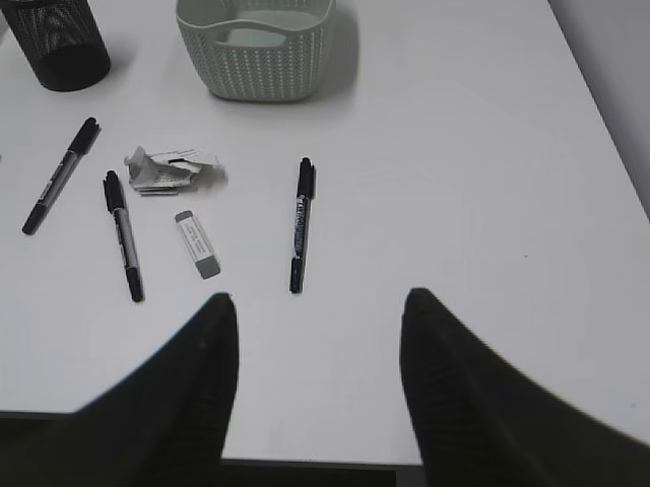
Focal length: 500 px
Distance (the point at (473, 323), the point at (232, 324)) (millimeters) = 289
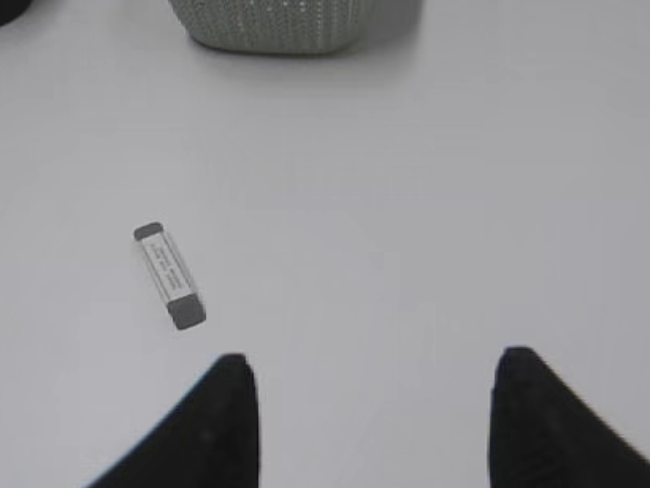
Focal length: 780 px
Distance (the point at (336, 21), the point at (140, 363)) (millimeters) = 248
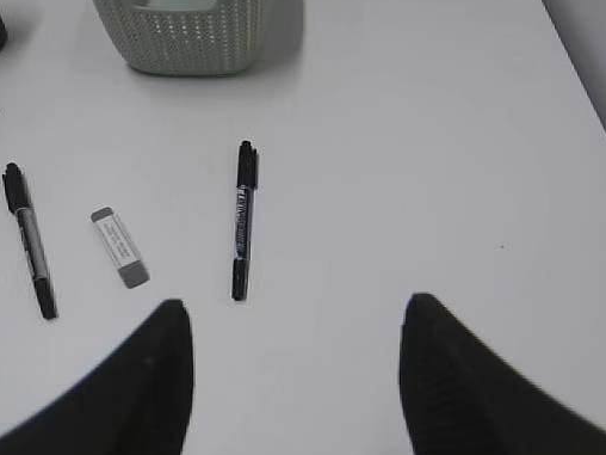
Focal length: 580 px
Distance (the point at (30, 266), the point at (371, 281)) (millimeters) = 222
